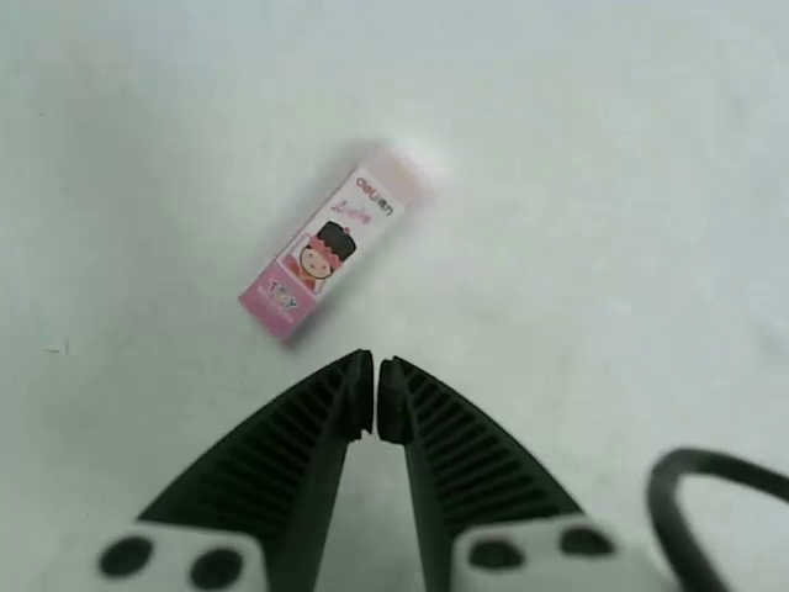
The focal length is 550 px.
The true width of the pink eraser is 1.8cm.
The estimate for the length of the pink eraser is 6.6cm.
